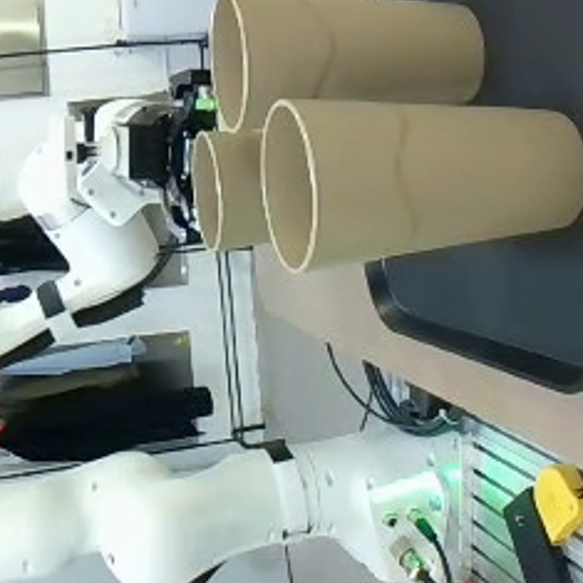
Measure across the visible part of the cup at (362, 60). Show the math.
Real size ≈ 17.2 cm
Edge pixels: (212, 60), (485, 60)
Apparent size = 485 − 212 = 273 px
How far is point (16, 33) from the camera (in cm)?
402.7
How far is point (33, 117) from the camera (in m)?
4.092
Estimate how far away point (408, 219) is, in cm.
41.8
